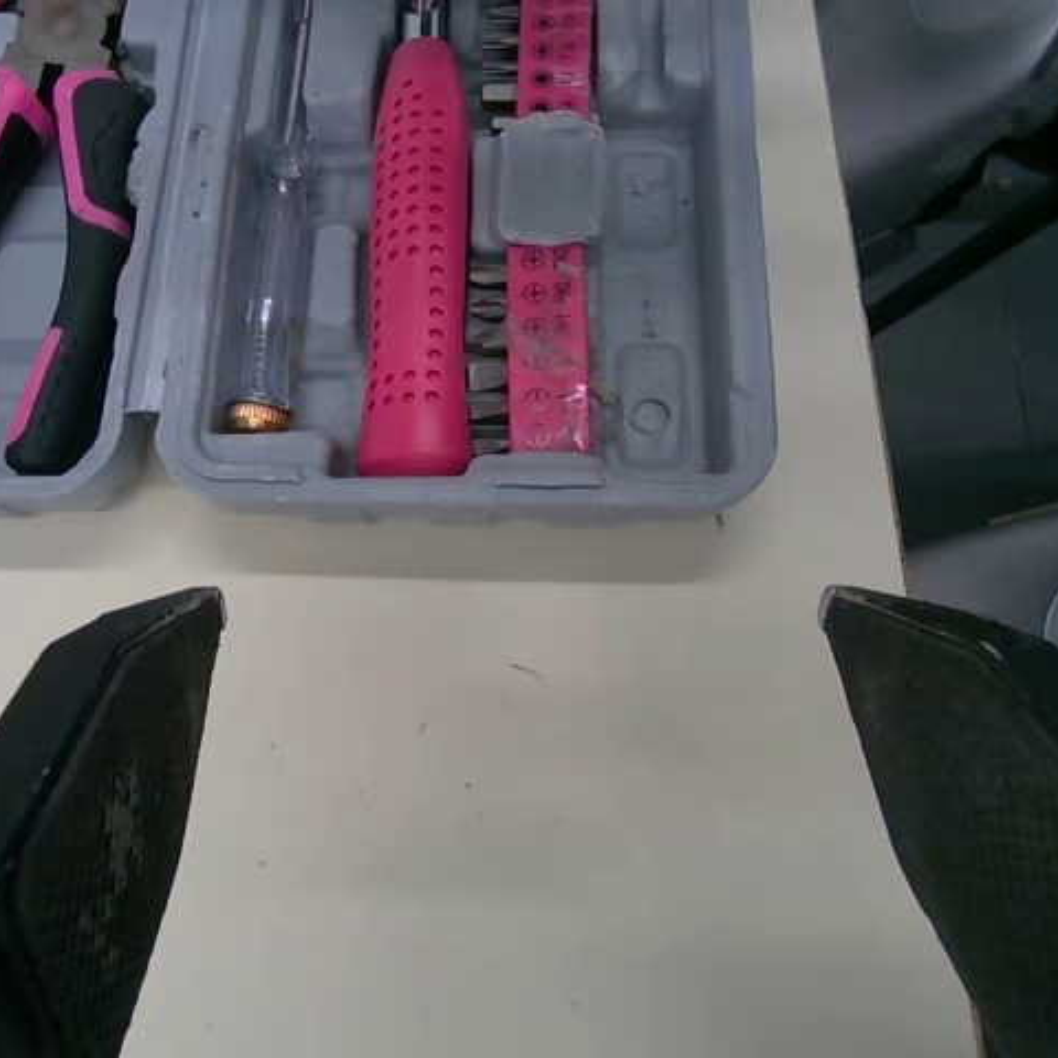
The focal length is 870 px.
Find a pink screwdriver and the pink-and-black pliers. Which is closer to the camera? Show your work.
Pink screwdriver: pixel (415, 435), depth ~ 16.6 cm
Pink-and-black pliers: pixel (58, 89), depth ~ 19.6 cm
Compare the depths: 16.6 < 19.6
Closer to the camera: pink screwdriver
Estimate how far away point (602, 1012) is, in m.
0.155
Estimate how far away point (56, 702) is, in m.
0.068
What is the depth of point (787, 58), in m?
0.212
